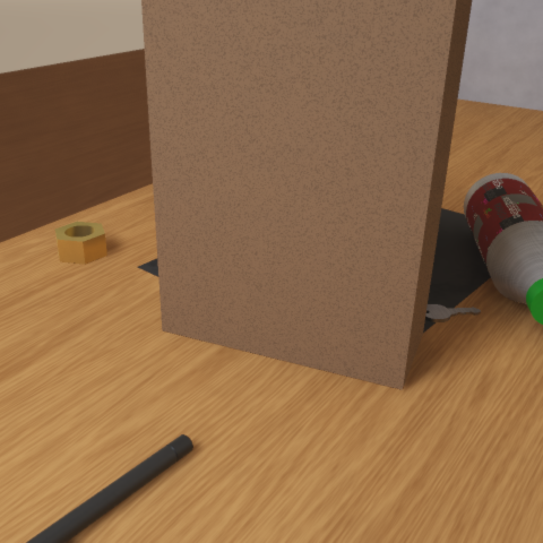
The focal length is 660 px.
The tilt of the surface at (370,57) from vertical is 0°.
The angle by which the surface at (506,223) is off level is 38°.
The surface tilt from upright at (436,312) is 89°.
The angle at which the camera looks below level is 27°.
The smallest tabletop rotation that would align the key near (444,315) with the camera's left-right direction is 16°.
